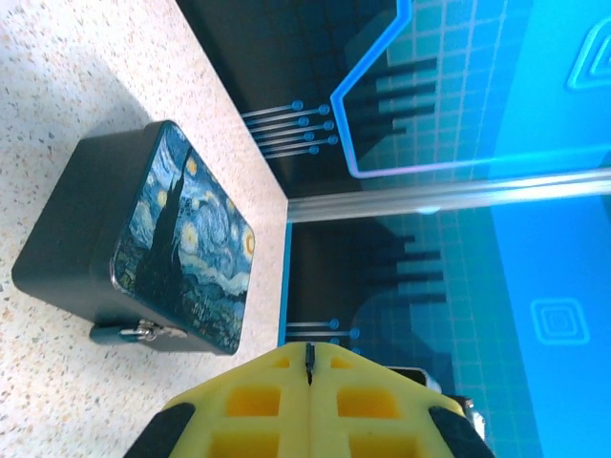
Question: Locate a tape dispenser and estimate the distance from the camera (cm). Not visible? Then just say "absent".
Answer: absent

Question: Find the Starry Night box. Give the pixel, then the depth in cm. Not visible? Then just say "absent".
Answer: (182,243), 26 cm

